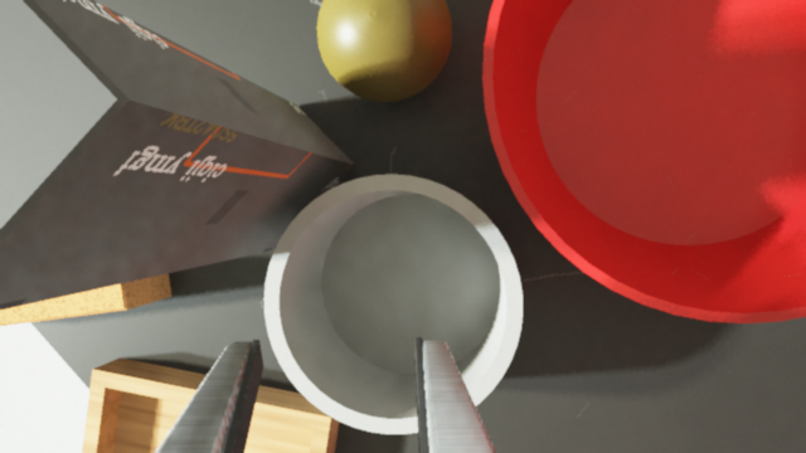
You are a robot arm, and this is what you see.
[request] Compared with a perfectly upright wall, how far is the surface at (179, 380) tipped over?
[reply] 1 degree.
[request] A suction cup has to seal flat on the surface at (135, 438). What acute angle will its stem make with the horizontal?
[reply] 90 degrees.
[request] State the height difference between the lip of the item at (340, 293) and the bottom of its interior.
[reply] 42mm.
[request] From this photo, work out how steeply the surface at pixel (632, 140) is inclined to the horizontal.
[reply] 0 degrees.
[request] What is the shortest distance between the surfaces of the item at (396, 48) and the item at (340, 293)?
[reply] 23mm.
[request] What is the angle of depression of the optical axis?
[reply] 82 degrees.
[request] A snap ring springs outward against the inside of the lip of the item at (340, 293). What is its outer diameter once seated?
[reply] 60mm.
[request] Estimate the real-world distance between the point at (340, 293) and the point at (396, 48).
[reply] 83mm.
